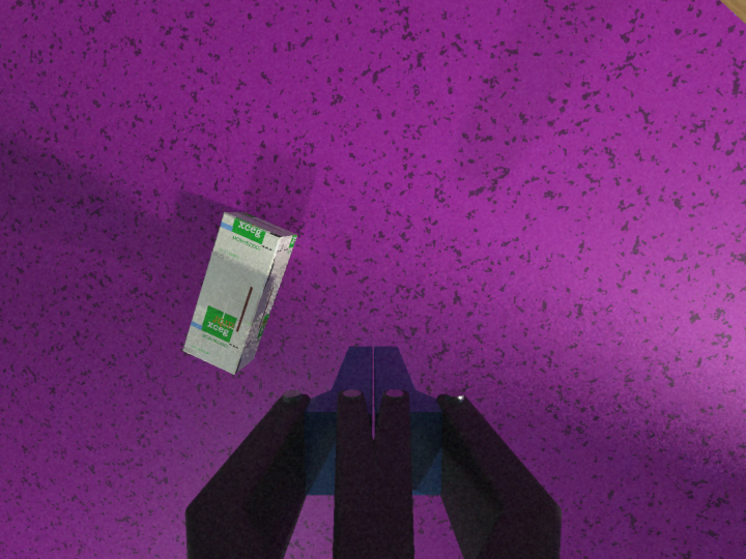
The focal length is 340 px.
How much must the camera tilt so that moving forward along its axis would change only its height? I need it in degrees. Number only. 13
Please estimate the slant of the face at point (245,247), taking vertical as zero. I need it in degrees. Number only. 90
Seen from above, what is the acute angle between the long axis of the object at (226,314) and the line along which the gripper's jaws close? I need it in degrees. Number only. 68
